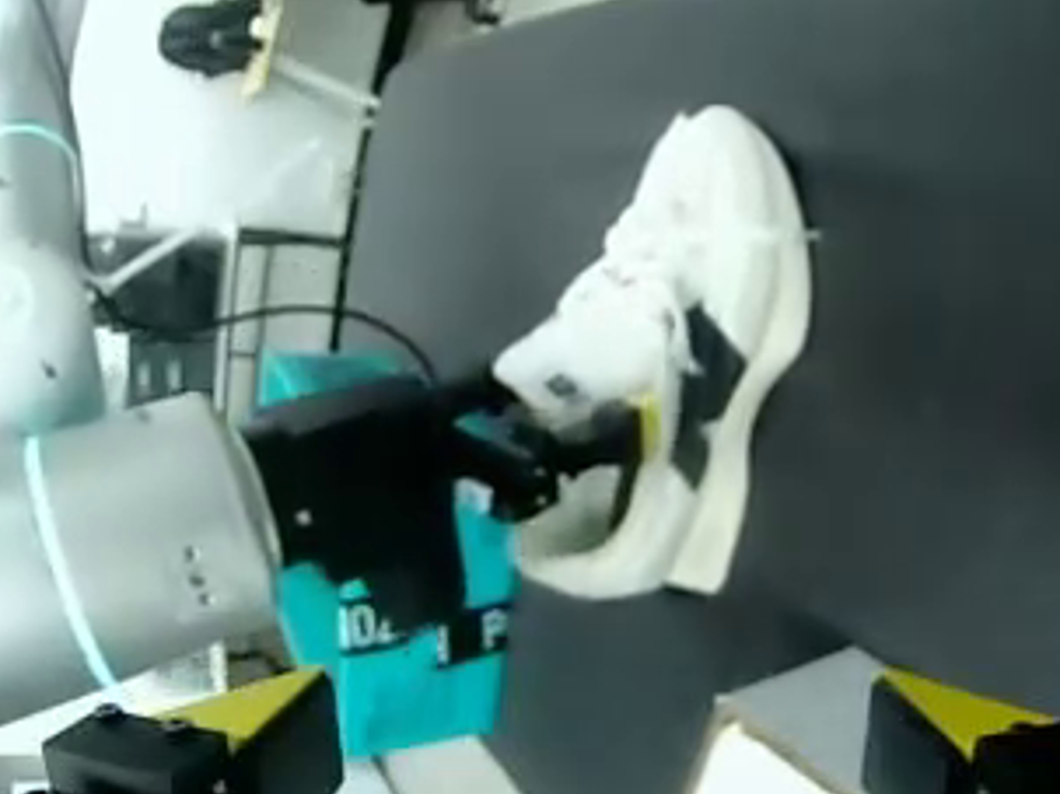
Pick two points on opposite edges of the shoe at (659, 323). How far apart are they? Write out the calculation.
Real size ≈ 28.3 cm
Edge pixels: (570, 594), (731, 110)
Size in pixels = √((731 − 570)² + (594 − 110)²) = 510 px
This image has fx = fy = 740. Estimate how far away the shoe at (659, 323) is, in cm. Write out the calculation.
Distance = focal length × real size / size in pixels = 740 × 28.3 / 510 = 41.1 cm
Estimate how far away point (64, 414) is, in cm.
23.5
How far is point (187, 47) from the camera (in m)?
2.379
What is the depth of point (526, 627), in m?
0.625
